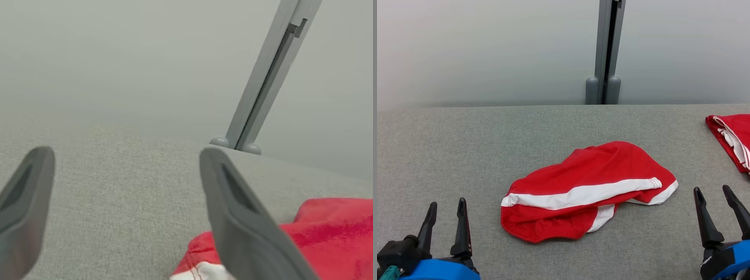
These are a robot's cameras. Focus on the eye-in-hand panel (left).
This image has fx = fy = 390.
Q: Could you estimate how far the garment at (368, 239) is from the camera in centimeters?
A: 29.6 centimeters
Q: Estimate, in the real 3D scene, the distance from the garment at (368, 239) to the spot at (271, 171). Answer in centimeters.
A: 17.9 centimeters
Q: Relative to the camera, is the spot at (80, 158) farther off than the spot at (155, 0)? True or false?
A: false
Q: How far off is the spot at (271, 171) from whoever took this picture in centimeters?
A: 46.8 centimeters
